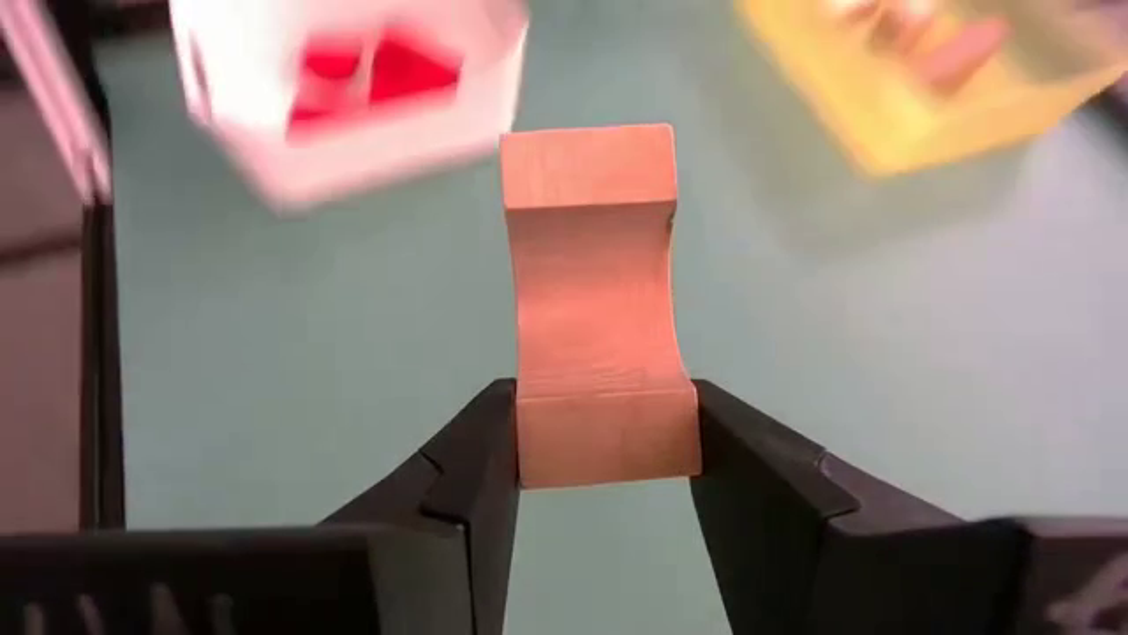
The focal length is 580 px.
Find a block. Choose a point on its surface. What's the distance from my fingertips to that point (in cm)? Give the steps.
Where the fingertips would meet: pixel (615, 410), depth ≈ 10.9 cm
Block: pixel (589, 179), depth ≈ 10.1 cm
Ahead = object depth - fingertip depth = 10.1 - 10.9 = -0.8 cm
Right of the fingertips ≈ -0.5 cm
Down from the fingertips ≈ -4.2 cm
Distance = √(ahead² + right² + down²) = √((-0.8)² + (-0.5)² + (-4.2)²) = 4.3 cm
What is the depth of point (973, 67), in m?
0.452
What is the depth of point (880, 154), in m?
0.406
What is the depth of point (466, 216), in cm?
36.3
